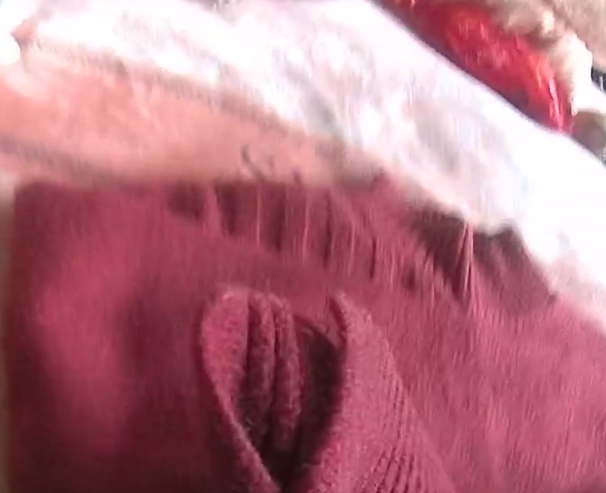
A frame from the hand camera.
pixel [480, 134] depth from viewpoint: 54.5 centimetres
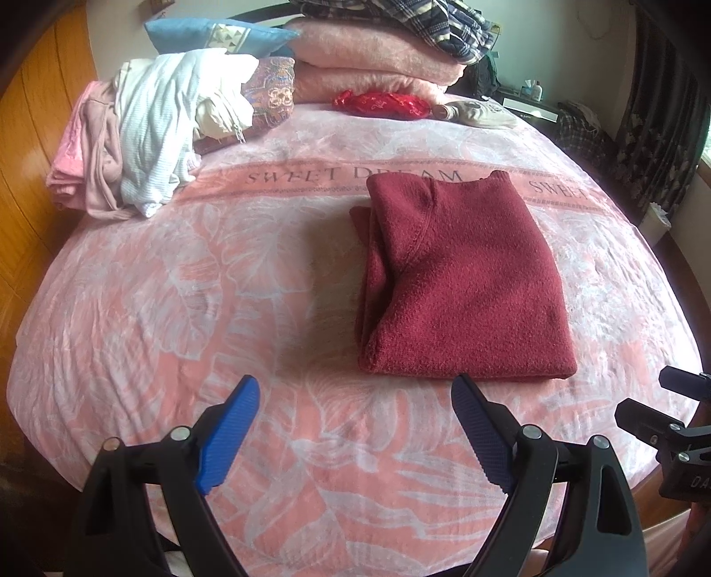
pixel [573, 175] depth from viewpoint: 50.2 centimetres
